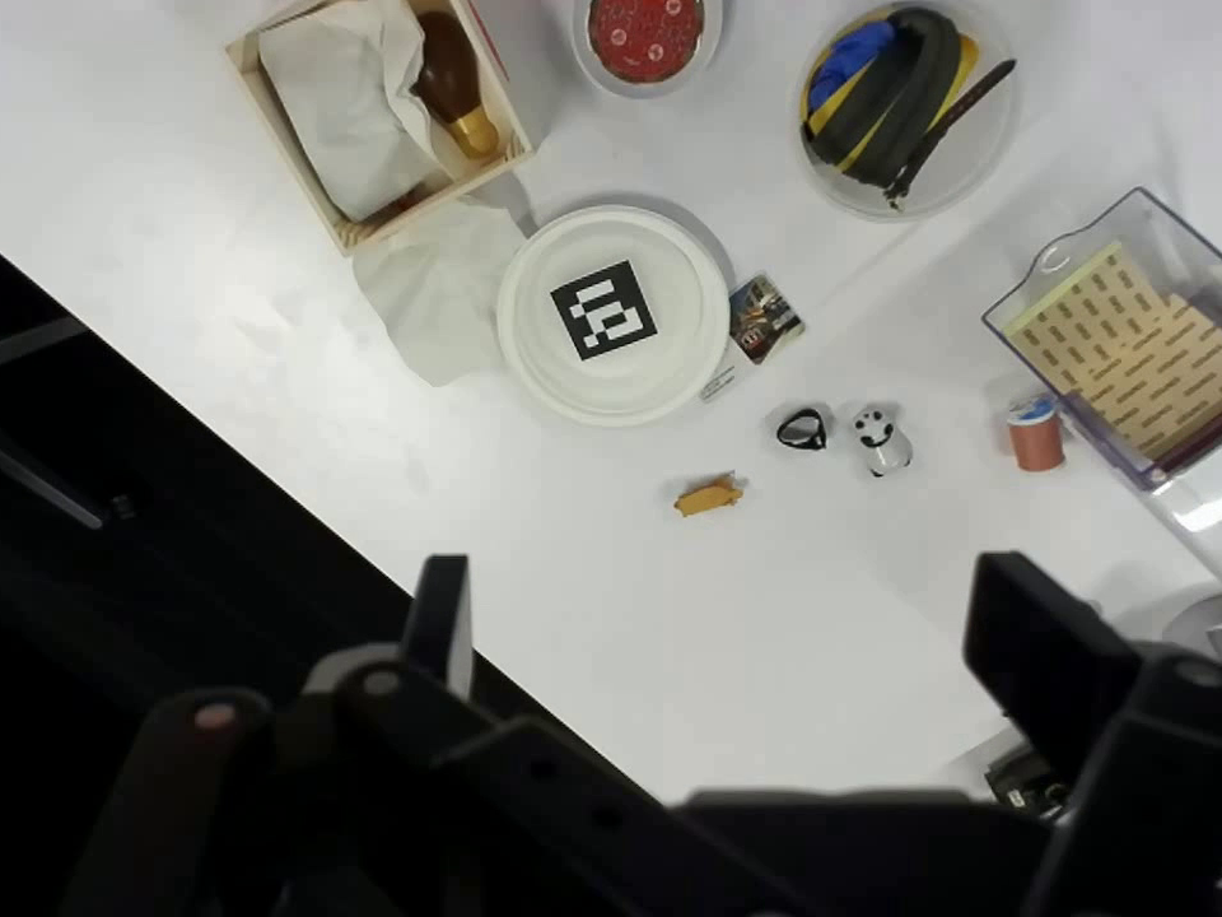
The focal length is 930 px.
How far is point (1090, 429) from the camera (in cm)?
57.1
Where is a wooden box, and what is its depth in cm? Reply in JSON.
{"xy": [285, 142], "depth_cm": 53.7}
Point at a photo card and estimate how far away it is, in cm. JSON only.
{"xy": [765, 317], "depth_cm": 62.2}
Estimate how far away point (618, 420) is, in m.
0.658
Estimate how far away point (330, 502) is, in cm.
72.2
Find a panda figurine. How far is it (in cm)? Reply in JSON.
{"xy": [880, 442], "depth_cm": 64.7}
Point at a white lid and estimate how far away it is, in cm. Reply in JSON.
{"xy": [675, 349], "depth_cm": 63.4}
